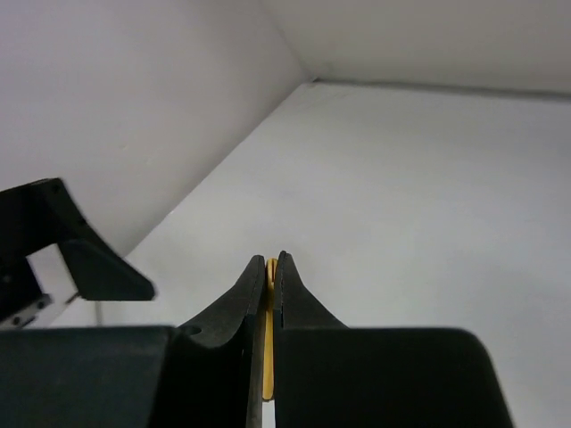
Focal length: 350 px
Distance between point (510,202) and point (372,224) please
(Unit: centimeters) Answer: Approximately 15.5cm.
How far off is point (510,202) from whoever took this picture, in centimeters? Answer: Approximately 36.3cm.
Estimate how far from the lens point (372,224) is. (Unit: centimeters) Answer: Approximately 45.4cm.
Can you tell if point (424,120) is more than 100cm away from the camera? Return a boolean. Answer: False
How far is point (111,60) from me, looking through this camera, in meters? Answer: Approximately 0.715m.
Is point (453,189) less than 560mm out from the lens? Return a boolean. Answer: True
